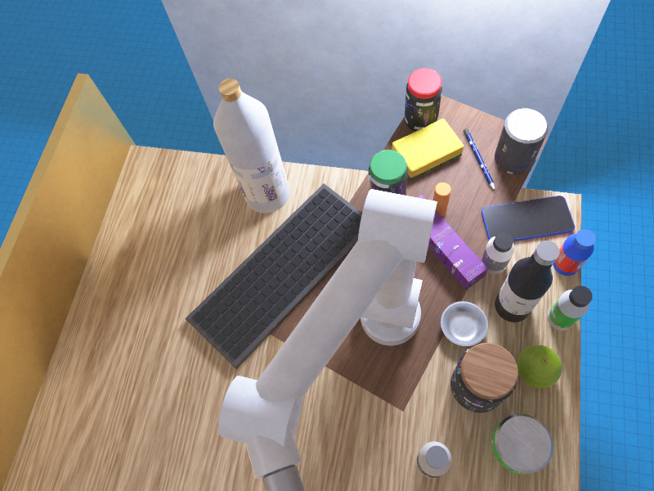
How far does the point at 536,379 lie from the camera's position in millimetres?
885

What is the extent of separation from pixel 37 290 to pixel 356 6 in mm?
821

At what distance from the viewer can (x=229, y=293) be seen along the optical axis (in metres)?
1.03

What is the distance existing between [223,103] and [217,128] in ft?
0.17

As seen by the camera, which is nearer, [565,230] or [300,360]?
[300,360]

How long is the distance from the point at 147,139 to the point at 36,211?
112.8cm

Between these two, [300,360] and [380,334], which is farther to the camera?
[380,334]

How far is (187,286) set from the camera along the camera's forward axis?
1.05 meters

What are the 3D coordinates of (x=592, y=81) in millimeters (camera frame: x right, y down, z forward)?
(891, -550, 1943)

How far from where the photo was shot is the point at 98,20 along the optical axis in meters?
2.26

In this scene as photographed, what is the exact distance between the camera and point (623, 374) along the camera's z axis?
154.6 cm

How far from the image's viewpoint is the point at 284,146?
68.48 inches

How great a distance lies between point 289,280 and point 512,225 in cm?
41.2

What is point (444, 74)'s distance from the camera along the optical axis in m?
1.34

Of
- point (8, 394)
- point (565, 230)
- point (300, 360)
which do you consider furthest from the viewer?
point (565, 230)

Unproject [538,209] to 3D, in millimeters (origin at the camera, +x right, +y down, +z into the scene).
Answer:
(383, -66, 1049)

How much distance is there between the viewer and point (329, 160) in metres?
1.77

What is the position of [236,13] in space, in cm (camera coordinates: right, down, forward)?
(-20.0, -51.3, 128.0)

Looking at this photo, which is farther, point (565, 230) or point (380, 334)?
point (565, 230)

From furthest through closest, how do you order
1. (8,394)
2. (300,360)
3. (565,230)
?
1. (565,230)
2. (8,394)
3. (300,360)

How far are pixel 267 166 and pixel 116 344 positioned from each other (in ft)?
1.35

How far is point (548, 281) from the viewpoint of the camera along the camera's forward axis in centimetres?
84.1

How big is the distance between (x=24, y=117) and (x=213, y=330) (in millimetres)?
1538
